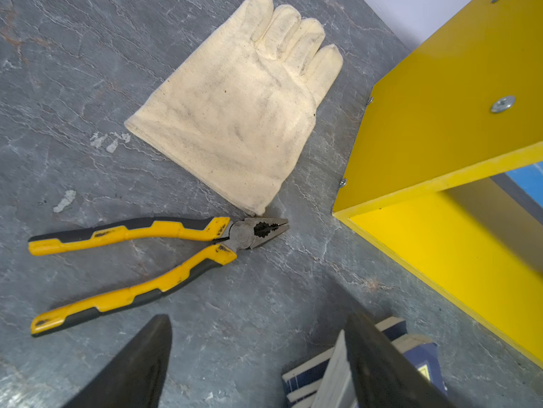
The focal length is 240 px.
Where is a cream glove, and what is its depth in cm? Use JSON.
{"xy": [227, 116], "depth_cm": 22.4}
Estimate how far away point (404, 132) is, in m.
0.21
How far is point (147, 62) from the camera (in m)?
0.21
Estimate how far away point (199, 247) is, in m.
0.19
